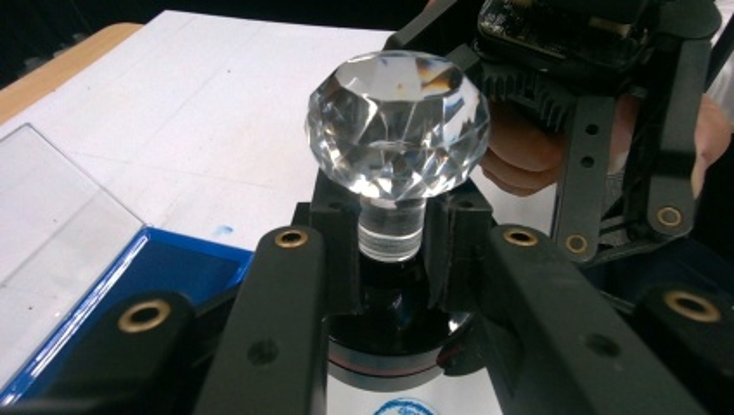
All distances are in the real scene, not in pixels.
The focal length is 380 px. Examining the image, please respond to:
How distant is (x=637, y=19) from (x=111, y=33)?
61.5cm

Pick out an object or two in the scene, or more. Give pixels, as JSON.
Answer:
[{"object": "big clear knob", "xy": [399, 125]}]

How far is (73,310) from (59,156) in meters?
0.087

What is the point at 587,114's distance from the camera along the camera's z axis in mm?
107

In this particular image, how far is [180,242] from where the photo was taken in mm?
238

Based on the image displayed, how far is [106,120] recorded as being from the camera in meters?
0.353

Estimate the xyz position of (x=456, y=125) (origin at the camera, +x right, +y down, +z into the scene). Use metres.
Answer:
(0.018, -0.017, 0.079)

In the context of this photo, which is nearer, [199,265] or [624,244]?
[624,244]

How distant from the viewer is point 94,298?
0.694 ft

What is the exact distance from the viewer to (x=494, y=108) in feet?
0.495

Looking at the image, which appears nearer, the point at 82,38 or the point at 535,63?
the point at 535,63

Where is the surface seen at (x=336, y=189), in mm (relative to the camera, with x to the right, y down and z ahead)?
(-7, -4, 89)

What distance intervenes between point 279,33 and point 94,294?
371 mm

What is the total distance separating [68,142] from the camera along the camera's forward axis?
0.332m

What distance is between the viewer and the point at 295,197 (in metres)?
0.282

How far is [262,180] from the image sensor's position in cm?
29.5

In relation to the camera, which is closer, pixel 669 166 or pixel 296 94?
pixel 669 166

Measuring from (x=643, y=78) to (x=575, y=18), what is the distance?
28 millimetres
